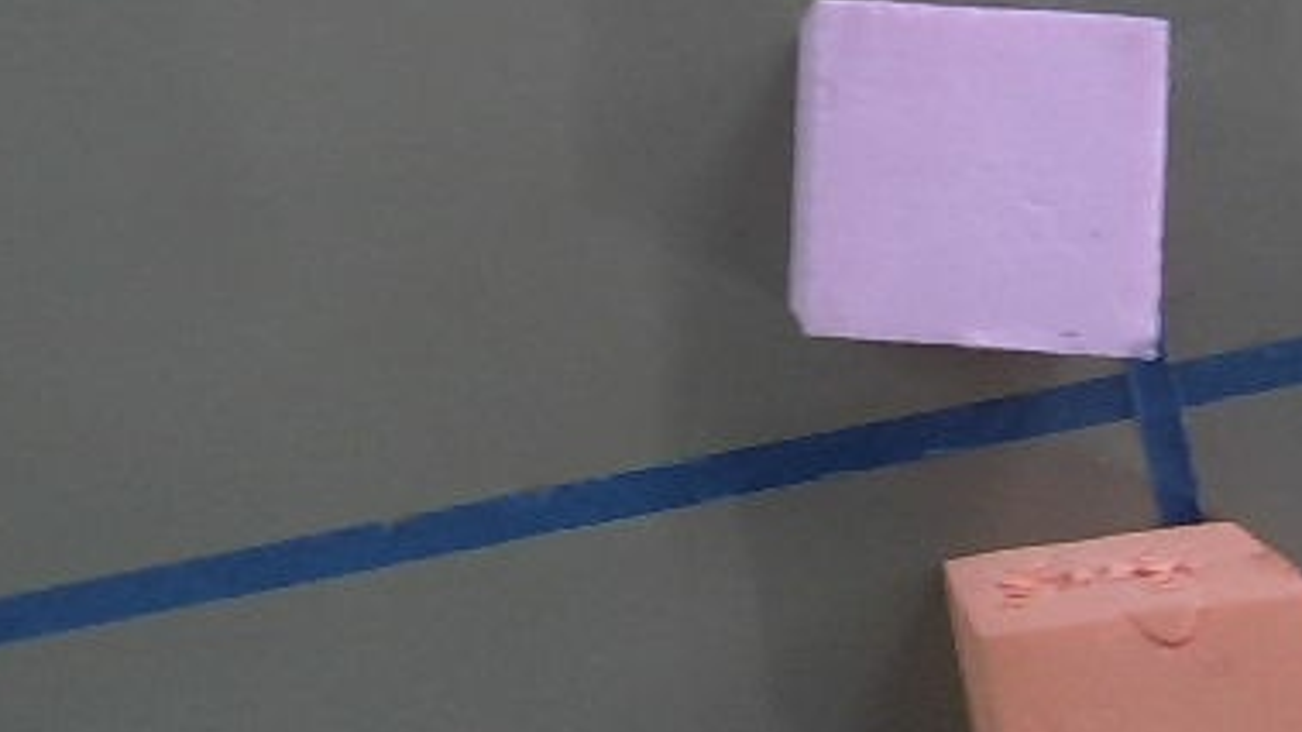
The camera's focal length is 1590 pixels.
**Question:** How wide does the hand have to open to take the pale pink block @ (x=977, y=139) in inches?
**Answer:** roughly 2.5 in

